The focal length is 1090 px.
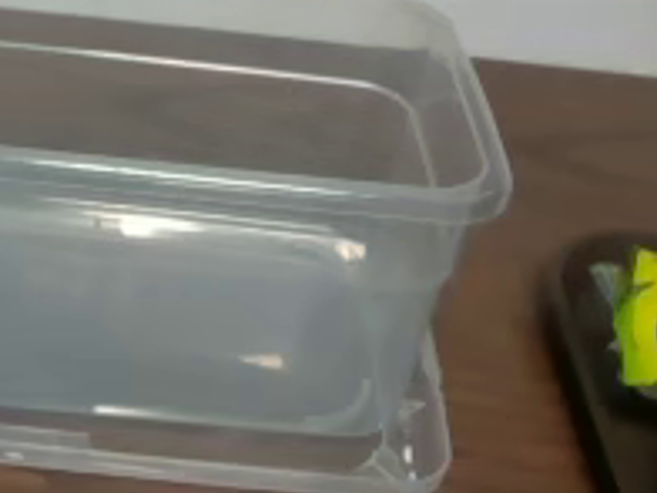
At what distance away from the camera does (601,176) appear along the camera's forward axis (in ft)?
1.766

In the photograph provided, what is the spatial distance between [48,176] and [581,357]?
0.672 feet

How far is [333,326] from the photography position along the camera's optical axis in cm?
31.8

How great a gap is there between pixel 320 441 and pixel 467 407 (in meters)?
0.059

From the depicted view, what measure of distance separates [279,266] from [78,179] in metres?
0.062

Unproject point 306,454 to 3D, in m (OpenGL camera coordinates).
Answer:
(-0.008, -0.064, -0.340)

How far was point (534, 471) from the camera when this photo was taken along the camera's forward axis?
0.359 metres

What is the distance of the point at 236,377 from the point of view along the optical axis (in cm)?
32.9

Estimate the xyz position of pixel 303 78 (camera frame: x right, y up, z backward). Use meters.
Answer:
(-0.010, 0.059, -0.381)

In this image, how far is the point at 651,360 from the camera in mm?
359

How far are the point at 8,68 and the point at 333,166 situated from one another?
0.123 meters

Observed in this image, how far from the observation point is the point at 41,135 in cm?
39.6

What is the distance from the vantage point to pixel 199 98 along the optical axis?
387 millimetres

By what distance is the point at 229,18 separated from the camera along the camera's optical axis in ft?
1.219

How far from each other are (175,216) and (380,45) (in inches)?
4.58

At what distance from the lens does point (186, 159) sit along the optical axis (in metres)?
0.399

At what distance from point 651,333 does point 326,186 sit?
0.136 m

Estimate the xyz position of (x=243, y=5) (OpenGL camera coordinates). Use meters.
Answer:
(-0.030, 0.083, -0.373)
